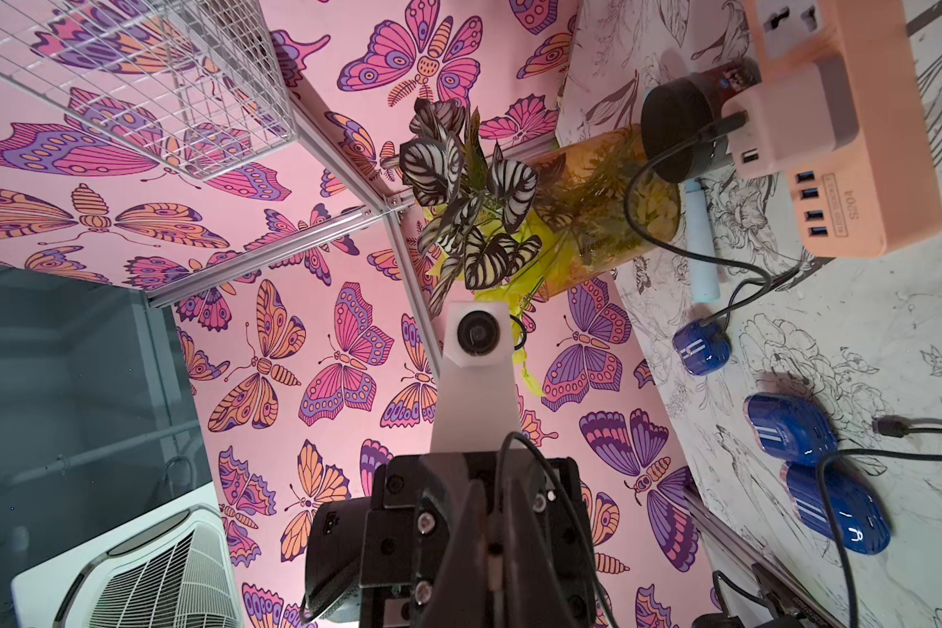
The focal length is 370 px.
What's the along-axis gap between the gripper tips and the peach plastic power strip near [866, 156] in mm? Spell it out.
One hundred twenty-seven millimetres
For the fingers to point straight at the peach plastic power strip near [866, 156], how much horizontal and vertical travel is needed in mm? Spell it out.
Right by one hundred eighty millimetres, up by sixty-two millimetres
